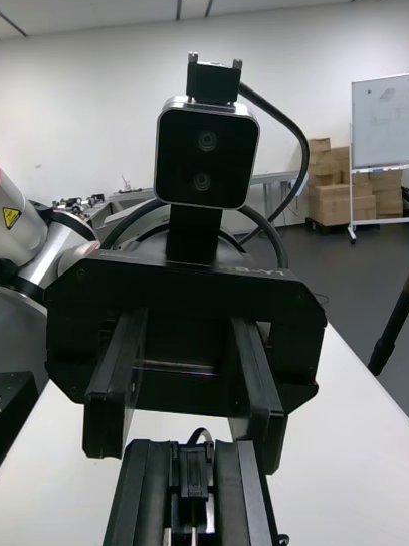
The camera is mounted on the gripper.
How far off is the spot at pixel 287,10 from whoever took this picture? 4.29 m
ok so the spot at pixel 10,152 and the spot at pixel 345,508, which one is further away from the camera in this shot the spot at pixel 10,152
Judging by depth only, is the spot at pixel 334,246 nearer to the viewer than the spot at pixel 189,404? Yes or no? no
